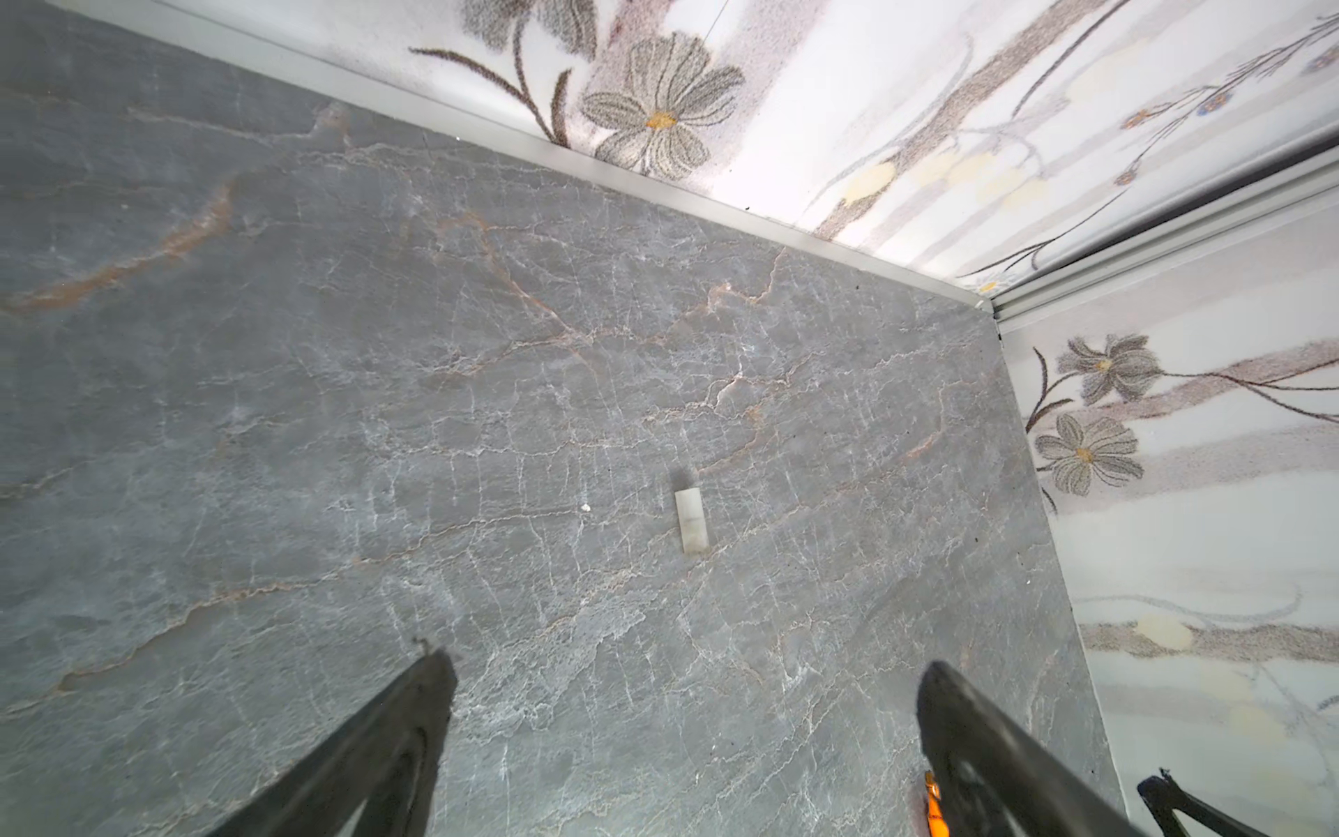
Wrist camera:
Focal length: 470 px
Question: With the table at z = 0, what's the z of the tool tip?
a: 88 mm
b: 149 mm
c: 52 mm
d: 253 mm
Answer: b

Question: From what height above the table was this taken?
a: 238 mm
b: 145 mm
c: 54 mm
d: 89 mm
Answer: a

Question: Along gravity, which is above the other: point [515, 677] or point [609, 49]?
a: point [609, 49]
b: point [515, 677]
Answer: a

